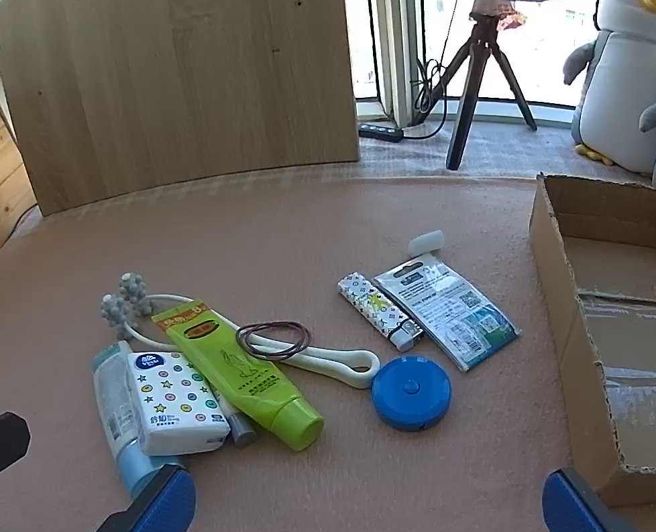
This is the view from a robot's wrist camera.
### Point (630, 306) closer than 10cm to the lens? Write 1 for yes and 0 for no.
0

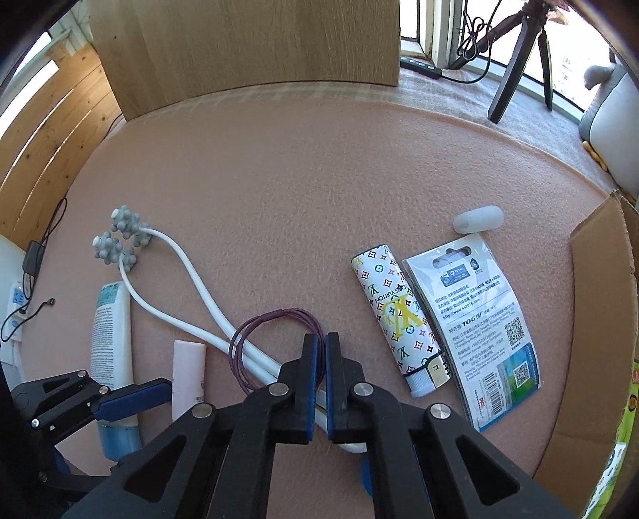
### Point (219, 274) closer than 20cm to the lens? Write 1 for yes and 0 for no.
1

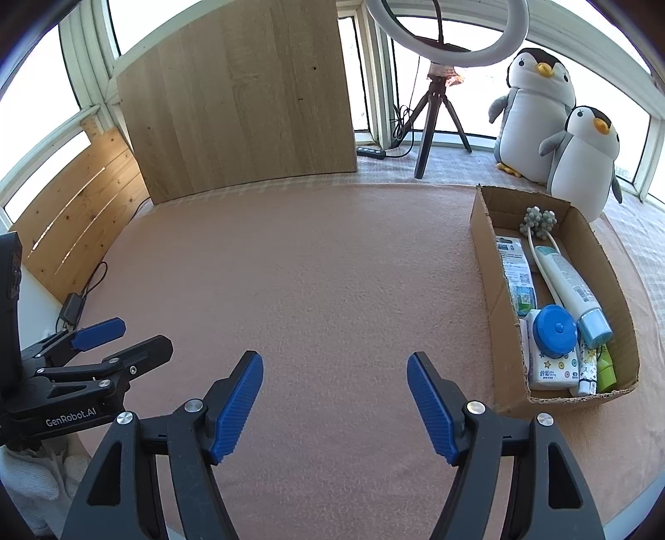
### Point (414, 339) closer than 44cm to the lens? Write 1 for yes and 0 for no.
1

